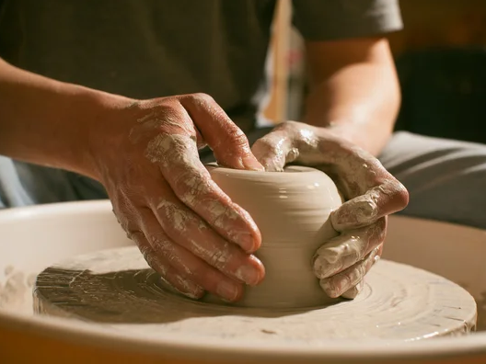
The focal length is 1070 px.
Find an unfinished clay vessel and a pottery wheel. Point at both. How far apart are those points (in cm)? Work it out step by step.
Unfinished clay vessel: pixel (284, 230), depth ≈ 86.9 cm
Pottery wheel: pixel (174, 312), depth ≈ 83.6 cm
Gap in the image plane ≈ 10.7 cm
Depth gap = 86.9 - 83.6 = 3.3 cm
Straight-line distance = sqrt(gap in the image plane^2 + depth gap^2) = sqrt(10.7^2 + 3.3^2) = 11.2 cm
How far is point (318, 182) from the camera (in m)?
0.902
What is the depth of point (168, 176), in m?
0.848
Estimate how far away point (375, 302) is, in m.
0.891
